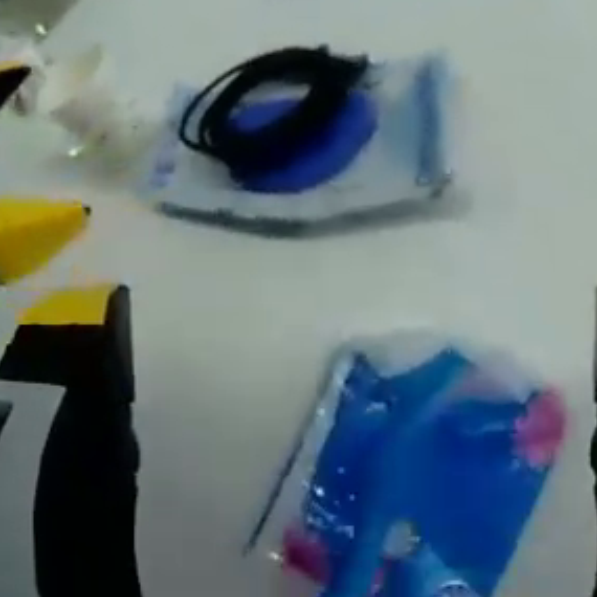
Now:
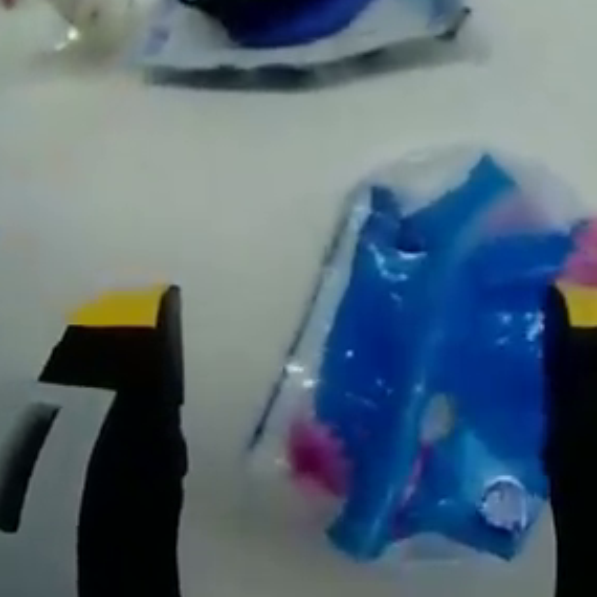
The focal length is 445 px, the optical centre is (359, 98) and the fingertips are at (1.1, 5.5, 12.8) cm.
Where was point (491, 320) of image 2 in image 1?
[458, 461]
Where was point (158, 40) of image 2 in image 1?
[162, 174]
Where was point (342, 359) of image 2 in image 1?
[325, 487]
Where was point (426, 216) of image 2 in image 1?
[401, 379]
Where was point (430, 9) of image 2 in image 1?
[417, 166]
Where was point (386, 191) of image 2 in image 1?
[366, 357]
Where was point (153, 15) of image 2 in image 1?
[159, 142]
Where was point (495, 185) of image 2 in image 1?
[461, 366]
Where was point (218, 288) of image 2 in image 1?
[213, 427]
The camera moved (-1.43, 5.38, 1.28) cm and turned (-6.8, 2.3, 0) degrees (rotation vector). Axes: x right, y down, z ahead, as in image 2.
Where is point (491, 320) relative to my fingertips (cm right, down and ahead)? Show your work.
Same point in image 1: (458, 461)
Lens distortion: too large to triangulate
Estimated depth ≈ 12.8 cm
Right of the camera ≈ 4.3 cm
Down from the camera ≈ 7.3 cm
From the fingertips = (right, down, depth) − fingertips = (4.3, 7.3, 12.8) − (1.1, 5.5, 12.8) = (3.2, 1.8, 0.0) cm
Between the fingers? maybe
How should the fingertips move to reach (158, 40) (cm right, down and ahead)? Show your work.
Same point in image 1: (162, 174)
Lens distortion: too large to triangulate
Estimated depth ≈ 26.3 cm
Right of the camera ≈ -12.9 cm
Down from the camera ≈ -3.7 cm
From the fingertips = (right, down, depth) − fingertips = (-12.9, -3.7, 26.3) − (1.1, 5.5, 12.8) = (-14.0, -9.2, 13.5) cm
Between the fingers? no
